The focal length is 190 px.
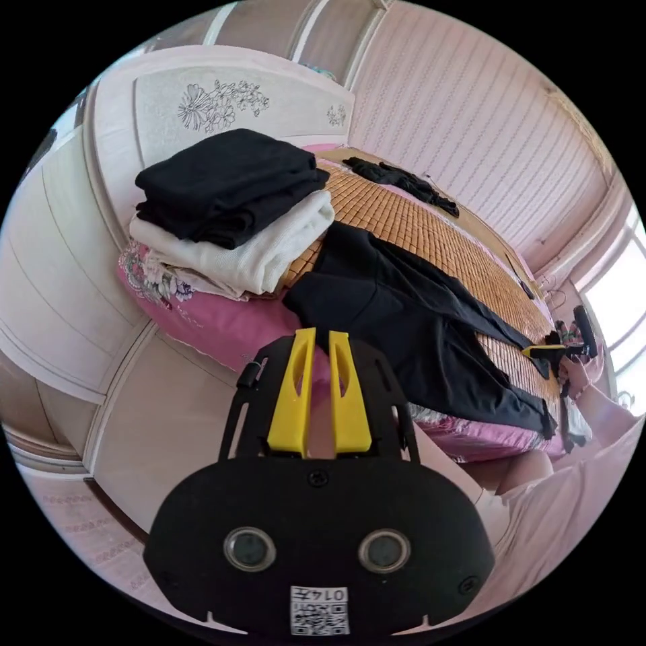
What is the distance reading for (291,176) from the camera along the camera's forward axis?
22.9 cm

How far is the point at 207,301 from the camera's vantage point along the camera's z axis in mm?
295

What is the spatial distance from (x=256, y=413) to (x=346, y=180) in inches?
36.71

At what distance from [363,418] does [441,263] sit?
0.623m

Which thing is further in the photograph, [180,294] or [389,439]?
[180,294]

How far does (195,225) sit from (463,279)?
714 millimetres

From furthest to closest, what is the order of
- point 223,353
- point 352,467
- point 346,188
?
point 346,188, point 223,353, point 352,467

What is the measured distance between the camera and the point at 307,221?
0.876 ft

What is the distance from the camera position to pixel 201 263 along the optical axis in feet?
0.672

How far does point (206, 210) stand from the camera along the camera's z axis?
6.36 inches

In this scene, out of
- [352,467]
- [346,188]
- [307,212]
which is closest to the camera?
[352,467]

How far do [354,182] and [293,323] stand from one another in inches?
30.87

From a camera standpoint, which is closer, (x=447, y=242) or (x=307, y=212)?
(x=307, y=212)

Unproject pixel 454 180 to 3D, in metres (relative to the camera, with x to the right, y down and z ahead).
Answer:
(1.269, -1.465, 1.231)

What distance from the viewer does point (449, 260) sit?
55.1 cm

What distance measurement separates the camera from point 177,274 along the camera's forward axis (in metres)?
0.277

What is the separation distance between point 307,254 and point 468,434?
52.2cm

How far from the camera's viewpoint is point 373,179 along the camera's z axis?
77.0cm

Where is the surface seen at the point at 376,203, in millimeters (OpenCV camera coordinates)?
(197, -481, 612)

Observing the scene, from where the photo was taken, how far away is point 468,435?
0.303m

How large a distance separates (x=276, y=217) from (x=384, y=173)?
0.956 metres

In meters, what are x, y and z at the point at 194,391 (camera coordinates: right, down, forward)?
(-0.584, 0.277, 0.700)

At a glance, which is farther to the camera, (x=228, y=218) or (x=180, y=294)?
(x=180, y=294)
